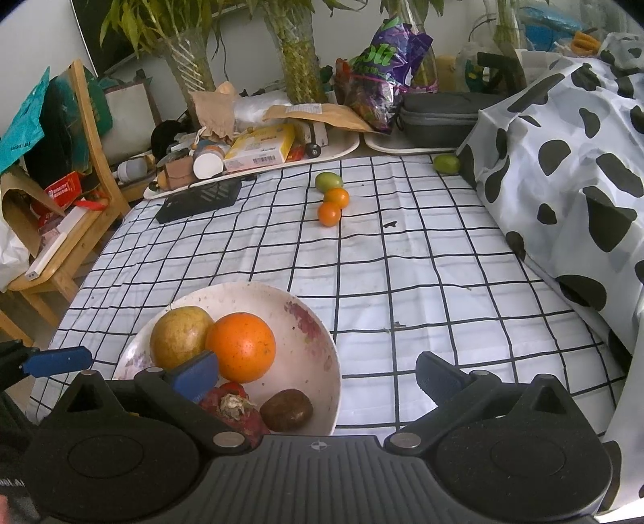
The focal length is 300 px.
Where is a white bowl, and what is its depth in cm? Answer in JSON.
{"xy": [305, 364], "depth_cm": 22.3}
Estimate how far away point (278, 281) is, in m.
0.30
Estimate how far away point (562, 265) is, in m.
0.21
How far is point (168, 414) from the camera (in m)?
0.06
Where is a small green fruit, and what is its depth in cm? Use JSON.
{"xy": [327, 181], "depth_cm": 37.9}
